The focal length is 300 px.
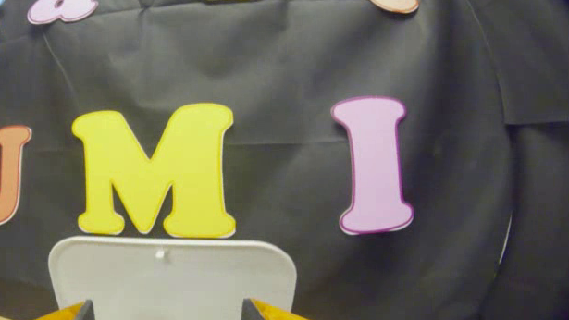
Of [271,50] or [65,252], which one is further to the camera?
[271,50]

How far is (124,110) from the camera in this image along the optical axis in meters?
0.532

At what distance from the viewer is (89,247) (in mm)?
165

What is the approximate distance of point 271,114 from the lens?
58.4cm

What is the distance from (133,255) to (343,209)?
464mm

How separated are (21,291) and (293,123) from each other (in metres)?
0.820

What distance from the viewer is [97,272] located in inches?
6.62

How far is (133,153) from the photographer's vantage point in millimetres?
531

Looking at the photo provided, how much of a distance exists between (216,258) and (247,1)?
25.28 inches

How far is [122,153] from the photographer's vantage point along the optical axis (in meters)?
0.527

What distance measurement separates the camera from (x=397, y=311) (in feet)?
1.998

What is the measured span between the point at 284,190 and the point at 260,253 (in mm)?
385

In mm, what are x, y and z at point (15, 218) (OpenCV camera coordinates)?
(-621, 160, 467)

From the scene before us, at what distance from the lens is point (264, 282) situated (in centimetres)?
19.5

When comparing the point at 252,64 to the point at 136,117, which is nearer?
the point at 136,117

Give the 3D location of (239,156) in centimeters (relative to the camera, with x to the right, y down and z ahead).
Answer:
(-8.8, -0.7, 56.9)

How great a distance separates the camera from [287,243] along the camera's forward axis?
57.2 centimetres

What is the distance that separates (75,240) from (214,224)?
1.324 ft

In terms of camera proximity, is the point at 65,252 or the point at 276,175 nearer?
the point at 65,252

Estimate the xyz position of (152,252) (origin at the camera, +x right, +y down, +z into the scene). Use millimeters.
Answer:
(-87, 72, 177)

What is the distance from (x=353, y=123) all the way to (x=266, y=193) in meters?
0.238
